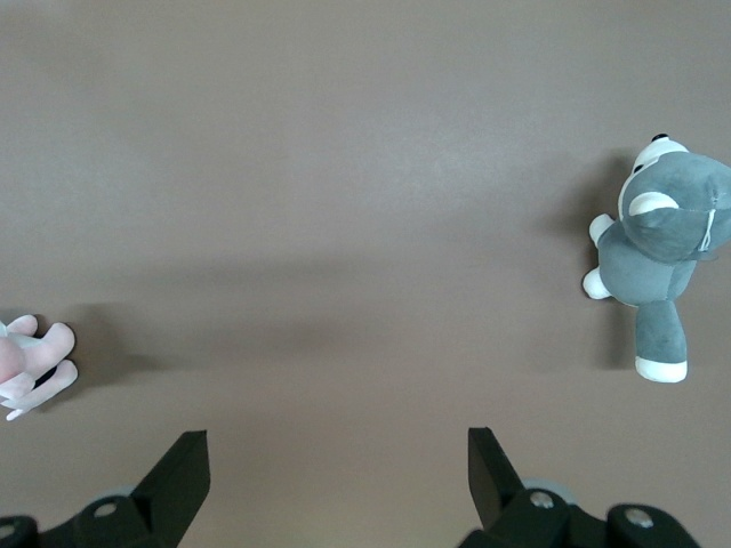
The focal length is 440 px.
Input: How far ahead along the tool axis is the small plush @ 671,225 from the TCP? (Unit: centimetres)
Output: It's 28.0 cm.
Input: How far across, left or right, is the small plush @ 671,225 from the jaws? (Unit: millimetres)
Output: It's 315 mm to the right.
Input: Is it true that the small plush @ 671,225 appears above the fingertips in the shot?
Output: Yes.
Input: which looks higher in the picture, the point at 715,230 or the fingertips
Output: The point at 715,230 is higher in the picture.
